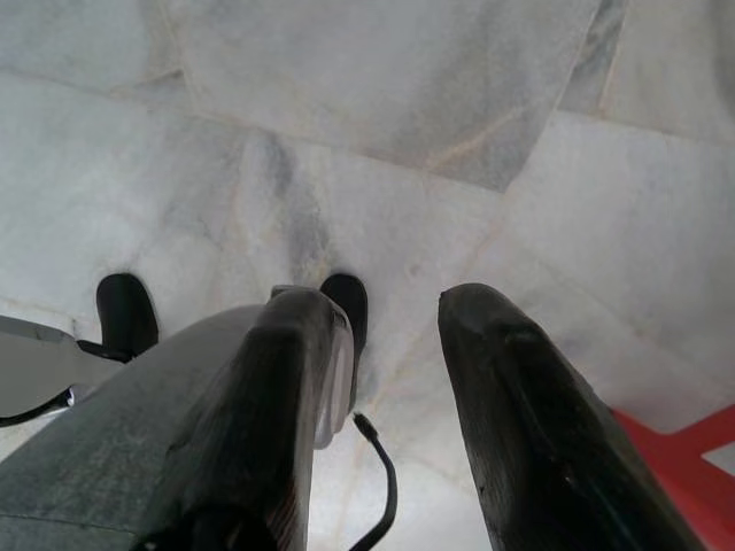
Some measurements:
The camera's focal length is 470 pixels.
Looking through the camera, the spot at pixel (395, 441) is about sixty-five centimetres away.
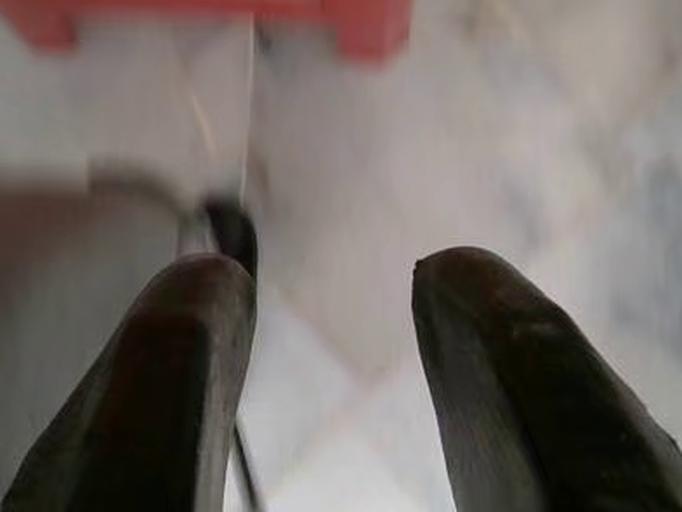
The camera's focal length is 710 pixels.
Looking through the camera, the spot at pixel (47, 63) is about sixty centimetres away.
